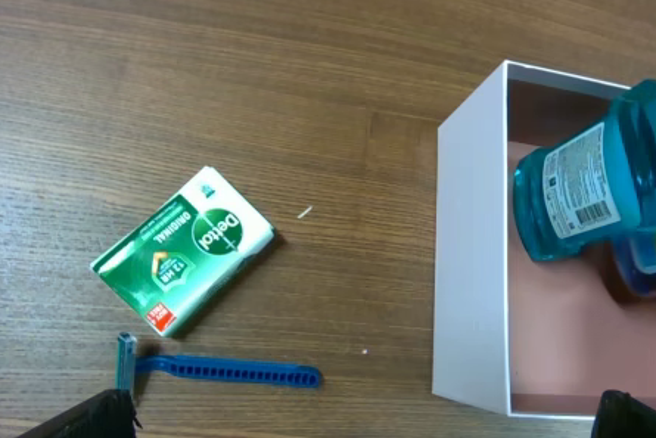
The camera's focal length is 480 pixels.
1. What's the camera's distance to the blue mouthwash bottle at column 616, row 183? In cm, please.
Estimated at 25.4 cm.
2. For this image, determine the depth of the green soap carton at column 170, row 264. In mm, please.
That's 263 mm.
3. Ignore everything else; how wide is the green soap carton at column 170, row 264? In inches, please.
2.1 in, roughly.
